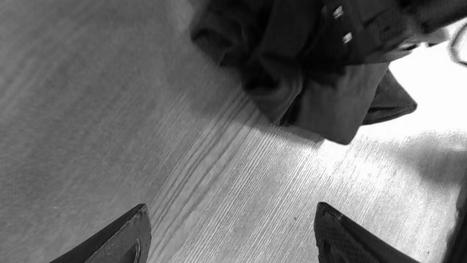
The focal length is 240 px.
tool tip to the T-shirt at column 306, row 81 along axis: 14.3 cm
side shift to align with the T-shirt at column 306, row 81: 6.7 cm right
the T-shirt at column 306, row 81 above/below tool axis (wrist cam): 1.9 cm up
